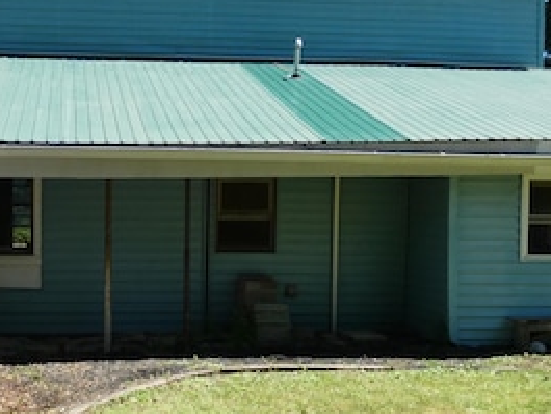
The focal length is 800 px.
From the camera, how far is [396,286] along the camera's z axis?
12.1 metres

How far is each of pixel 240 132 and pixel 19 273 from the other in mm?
3602

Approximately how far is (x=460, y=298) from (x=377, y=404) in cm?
353

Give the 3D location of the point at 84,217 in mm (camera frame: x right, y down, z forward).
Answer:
(-2650, 141, 10816)

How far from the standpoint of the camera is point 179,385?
778 centimetres

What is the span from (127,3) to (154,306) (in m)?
5.75

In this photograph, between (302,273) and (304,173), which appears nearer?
(304,173)

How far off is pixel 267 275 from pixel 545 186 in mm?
3732

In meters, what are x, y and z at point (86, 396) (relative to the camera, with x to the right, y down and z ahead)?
(-1.78, 1.79, 7.31)

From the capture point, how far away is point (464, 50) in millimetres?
15330

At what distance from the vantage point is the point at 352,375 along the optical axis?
28.1ft

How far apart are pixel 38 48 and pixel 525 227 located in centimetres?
816

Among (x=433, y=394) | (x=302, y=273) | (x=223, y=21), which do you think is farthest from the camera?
(x=223, y=21)

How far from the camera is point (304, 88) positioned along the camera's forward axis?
12.1 meters

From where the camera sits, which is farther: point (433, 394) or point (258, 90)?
point (258, 90)

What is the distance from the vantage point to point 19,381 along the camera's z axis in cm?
780

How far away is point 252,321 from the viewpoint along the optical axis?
34.9 feet

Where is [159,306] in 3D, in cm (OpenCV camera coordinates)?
(-163, 140, 1104)

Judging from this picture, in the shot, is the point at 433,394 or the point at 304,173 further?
the point at 304,173

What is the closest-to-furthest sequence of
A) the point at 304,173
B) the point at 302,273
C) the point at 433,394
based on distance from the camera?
the point at 433,394 < the point at 304,173 < the point at 302,273

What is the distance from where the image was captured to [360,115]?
35.7 feet

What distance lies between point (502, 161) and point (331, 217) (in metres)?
2.64

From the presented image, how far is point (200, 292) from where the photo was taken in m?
11.2
